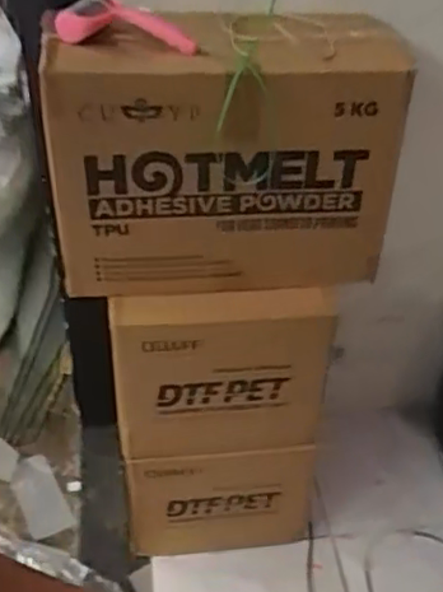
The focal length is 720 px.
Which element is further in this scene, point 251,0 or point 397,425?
point 397,425

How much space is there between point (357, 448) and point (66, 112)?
1.101 meters

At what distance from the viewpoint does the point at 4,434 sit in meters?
1.935

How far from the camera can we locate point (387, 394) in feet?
6.210

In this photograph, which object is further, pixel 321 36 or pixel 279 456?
pixel 279 456

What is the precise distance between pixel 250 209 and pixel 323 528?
87.4 centimetres

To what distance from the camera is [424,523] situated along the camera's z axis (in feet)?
5.327

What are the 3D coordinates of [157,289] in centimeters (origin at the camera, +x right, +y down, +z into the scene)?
(-10.8, -1.0, 121.8)

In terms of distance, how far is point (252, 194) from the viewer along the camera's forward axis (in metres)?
1.122

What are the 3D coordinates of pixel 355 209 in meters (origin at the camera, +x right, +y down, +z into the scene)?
(0.219, -0.140, 1.175)

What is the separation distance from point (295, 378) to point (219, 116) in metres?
0.497

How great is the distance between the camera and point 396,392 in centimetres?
188.2

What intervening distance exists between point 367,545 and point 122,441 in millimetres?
688

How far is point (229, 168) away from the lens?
1083 mm

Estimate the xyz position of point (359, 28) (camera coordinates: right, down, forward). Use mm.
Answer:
(218, -418, 1156)

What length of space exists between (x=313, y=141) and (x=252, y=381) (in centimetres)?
42.8

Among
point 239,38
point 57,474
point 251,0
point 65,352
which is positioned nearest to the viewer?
point 239,38

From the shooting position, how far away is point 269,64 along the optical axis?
1146mm

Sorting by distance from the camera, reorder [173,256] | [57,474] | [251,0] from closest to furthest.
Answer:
1. [173,256]
2. [251,0]
3. [57,474]

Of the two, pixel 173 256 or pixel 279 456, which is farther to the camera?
pixel 279 456

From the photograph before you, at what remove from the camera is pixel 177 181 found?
42.74 inches

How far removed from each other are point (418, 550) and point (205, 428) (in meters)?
0.653

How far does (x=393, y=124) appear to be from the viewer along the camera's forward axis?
1094 mm
